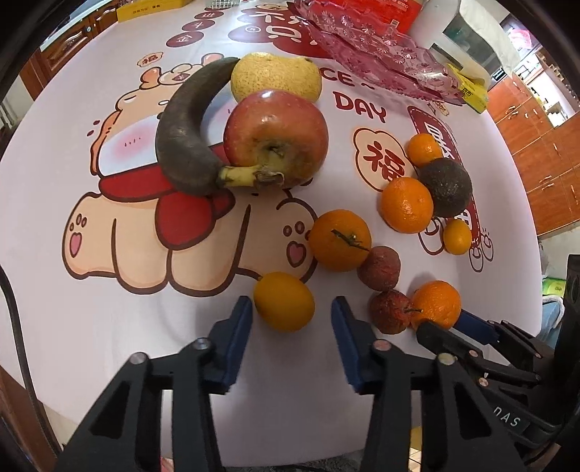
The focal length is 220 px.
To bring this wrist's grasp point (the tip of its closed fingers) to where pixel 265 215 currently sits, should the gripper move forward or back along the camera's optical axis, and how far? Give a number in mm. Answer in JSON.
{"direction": "forward", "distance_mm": 21}

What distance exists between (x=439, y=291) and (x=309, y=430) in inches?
5.54

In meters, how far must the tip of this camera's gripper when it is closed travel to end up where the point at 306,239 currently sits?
0.048

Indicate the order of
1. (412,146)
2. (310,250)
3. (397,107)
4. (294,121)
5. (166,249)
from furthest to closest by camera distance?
(397,107) > (412,146) > (310,250) > (166,249) > (294,121)

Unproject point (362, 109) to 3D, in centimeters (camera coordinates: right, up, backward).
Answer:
(8.3, 15.3, -20.7)

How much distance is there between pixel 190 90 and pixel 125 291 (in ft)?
0.499

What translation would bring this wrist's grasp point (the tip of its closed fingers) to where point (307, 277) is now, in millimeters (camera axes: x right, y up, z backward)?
(13, 14, -17)

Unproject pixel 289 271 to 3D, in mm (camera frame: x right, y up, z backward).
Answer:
(1, -16, -146)

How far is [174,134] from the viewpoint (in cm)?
11.9

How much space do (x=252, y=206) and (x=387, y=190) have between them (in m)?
0.102

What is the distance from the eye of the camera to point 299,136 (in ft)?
0.360

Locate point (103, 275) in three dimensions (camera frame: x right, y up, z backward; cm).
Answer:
(-12.9, -2.0, -11.5)

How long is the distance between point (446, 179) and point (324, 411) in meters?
0.206

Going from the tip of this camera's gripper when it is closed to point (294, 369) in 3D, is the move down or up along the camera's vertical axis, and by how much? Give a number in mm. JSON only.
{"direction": "down", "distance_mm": 47}

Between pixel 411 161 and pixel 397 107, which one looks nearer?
pixel 411 161

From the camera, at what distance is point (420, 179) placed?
0.167m

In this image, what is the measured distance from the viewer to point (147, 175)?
138mm

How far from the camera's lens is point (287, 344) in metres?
0.135

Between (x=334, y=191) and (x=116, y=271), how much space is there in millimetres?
172

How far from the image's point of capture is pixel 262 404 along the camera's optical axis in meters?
0.121

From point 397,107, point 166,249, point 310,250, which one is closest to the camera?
point 166,249

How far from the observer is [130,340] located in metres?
0.111

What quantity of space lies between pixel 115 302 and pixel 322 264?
0.143 metres

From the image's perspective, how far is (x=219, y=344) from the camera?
0.079 meters

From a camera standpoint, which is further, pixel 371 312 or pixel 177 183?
pixel 371 312

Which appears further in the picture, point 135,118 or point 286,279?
point 135,118

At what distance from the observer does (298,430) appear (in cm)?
12.0
